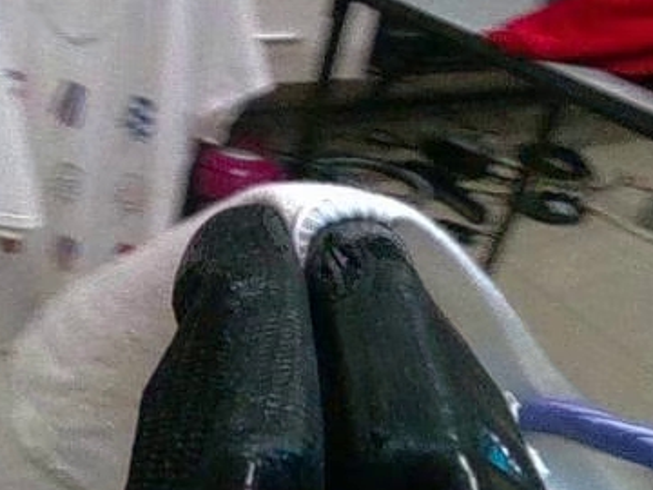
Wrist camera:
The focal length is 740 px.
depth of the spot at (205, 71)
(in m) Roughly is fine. Around 0.73 metres.
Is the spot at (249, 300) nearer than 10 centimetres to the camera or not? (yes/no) Yes.
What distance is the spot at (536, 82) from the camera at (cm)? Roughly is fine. Maybe 73 centimetres.
